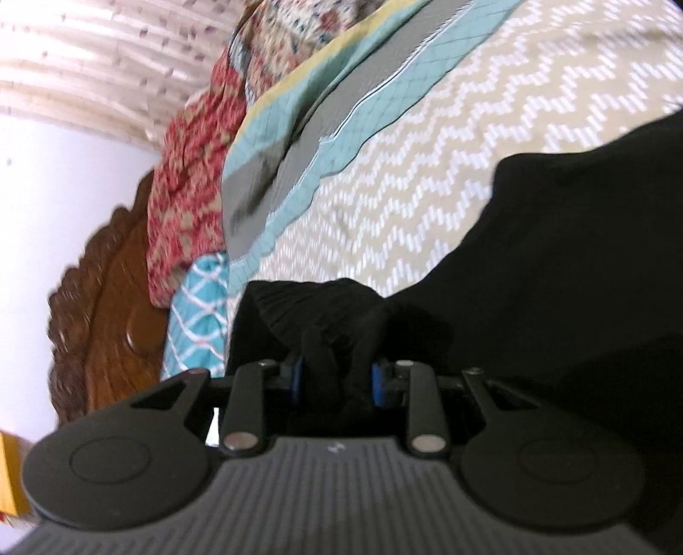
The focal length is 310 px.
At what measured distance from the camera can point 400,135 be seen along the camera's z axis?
1.042 feet

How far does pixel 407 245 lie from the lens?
0.875ft

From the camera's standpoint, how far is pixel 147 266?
1.066m

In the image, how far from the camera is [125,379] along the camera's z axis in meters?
0.826

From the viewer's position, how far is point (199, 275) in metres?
0.848

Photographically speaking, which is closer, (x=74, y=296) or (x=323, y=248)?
(x=323, y=248)

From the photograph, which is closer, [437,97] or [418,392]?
[418,392]

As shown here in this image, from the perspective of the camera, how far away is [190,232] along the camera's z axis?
92.2 centimetres

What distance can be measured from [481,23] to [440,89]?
92 millimetres

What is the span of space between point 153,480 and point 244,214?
801 millimetres

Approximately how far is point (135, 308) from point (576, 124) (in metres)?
1.210

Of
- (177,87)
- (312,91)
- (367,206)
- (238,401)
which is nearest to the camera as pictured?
(238,401)

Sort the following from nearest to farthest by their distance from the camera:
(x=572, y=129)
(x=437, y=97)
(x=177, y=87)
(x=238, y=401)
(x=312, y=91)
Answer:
(x=238, y=401) → (x=572, y=129) → (x=437, y=97) → (x=312, y=91) → (x=177, y=87)

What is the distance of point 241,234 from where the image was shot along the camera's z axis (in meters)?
0.789

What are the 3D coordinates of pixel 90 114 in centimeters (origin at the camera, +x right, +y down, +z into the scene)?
(-124.6, -79.9, 112.3)

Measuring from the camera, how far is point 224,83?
835 mm

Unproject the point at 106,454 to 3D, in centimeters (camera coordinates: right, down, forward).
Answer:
(-4.4, 3.6, 4.2)

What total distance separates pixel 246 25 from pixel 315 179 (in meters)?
0.626

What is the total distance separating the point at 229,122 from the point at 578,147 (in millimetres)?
953

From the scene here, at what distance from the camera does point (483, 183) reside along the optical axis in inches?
8.23

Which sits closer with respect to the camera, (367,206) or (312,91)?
(367,206)

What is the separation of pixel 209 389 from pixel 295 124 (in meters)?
0.623

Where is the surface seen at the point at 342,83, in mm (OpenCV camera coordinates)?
(16, -318, 476)
